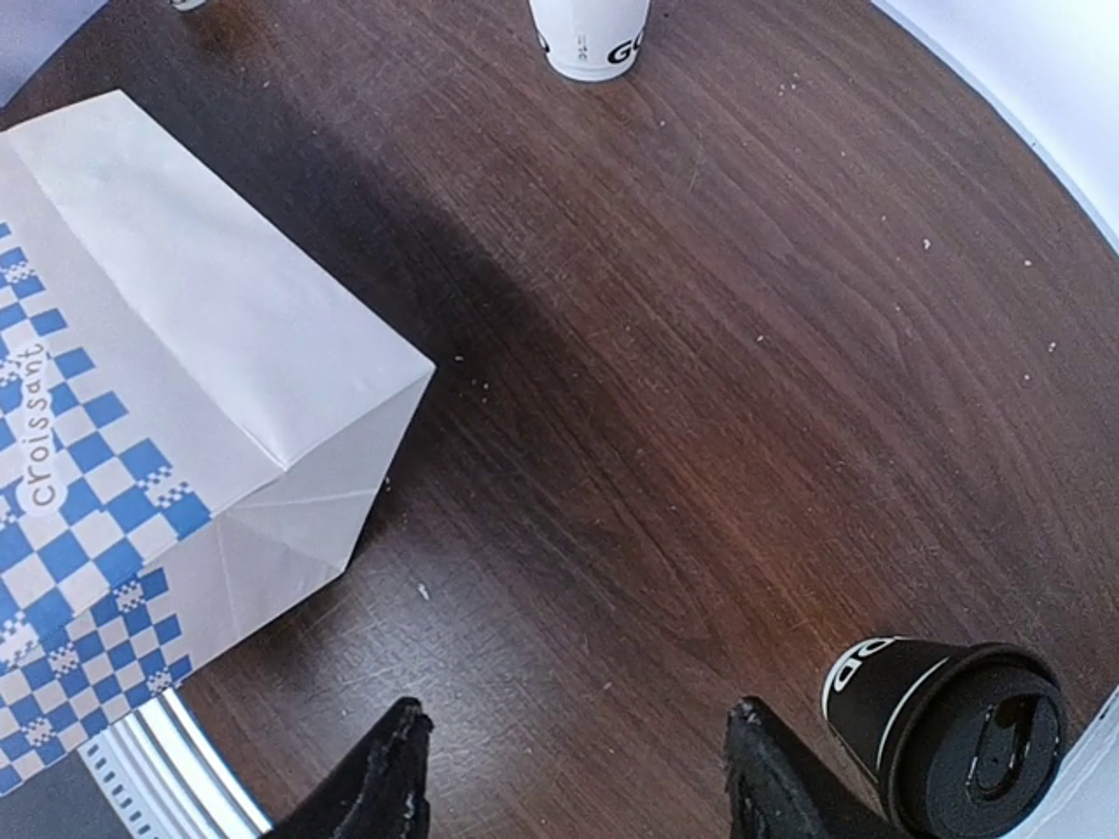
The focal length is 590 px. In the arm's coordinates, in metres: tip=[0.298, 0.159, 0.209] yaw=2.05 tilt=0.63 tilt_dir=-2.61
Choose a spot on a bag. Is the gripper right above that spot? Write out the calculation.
Bag: at (193, 332)
Going straight down, the gripper lands at: (591, 608)
Gap right in the picture ≈ -0.132 m
Gap up in the picture ≈ 0.101 m
Picture right, in the arm's axes = (cos(yaw), sin(yaw)) = (cos(2.05), sin(2.05)) = (-0.461, 0.887)
Picture up, in the arm's axes = (-sin(yaw), cos(yaw)) = (-0.887, -0.461)
Move = gap right × picture right + gap up × picture up = -0.132 × (-0.461, 0.887) + 0.101 × (-0.887, -0.461) = (-0.029, -0.164) m
New position = tip + move = (0.298, 0.159) + (-0.029, -0.164) = (0.269, -0.005) m
Length of the move = √((-0.029)² + (-0.164)²) = 0.167 m
Lined up (within 0.02 m)? 0.167 ≥ 0.02, so no
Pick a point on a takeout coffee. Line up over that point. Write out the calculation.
Takeout coffee: at (953, 726)
Going straight down, the gripper lands at: (591, 608)
Gap right in the picture ≈ 0.127 m
Gap up in the picture ≈ -0.040 m
Picture right, in the arm's axes = (cos(yaw), sin(yaw)) = (cos(2.05), sin(2.05)) = (-0.461, 0.887)
Picture up, in the arm's axes = (-sin(yaw), cos(yaw)) = (-0.887, -0.461)
Move = gap right × picture right + gap up × picture up = 0.127 × (-0.461, 0.887) + (-0.040) × (-0.887, -0.461) = (-0.023, 0.131) m
New position = tip + move = (0.298, 0.159) + (-0.023, 0.131) = (0.275, 0.290) m
Length of the move = √((-0.023)² + 0.131²) = 0.133 m
Lined up before the move (within 0.02 m)? 0.133 ≥ 0.02, so no
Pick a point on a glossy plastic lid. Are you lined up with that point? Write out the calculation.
Glossy plastic lid: at (997, 748)
Going straight down, the gripper lands at: (591, 608)
Gap right in the picture ≈ 0.152 m
Gap up in the picture ≈ -0.055 m
Picture right, in the arm's axes = (cos(yaw), sin(yaw)) = (cos(2.05), sin(2.05)) = (-0.461, 0.887)
Picture up, in the arm's axes = (-sin(yaw), cos(yaw)) = (-0.887, -0.461)
Move = gap right × picture right + gap up × picture up = 0.152 × (-0.461, 0.887) + (-0.055) × (-0.887, -0.461) = (-0.021, 0.160) m
New position = tip + move = (0.298, 0.159) + (-0.021, 0.160) = (0.277, 0.319) m
Length of the move = √((-0.021)² + 0.160²) = 0.161 m
Lined up (within 0.02 m)? 0.161 ≥ 0.02, so no
